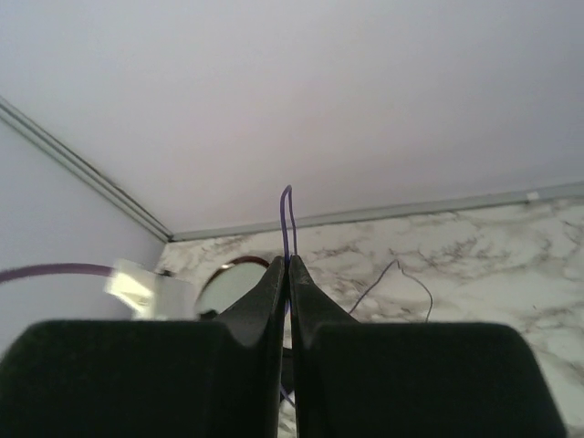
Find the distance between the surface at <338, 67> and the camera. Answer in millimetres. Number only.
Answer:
522
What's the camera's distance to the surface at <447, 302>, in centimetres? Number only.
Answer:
56.6
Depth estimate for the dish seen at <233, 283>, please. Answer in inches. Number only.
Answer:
30.5
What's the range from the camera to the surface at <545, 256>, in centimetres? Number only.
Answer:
53.7
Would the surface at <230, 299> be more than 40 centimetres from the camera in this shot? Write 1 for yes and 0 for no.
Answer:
1
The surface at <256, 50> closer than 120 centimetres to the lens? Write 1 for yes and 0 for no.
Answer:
1
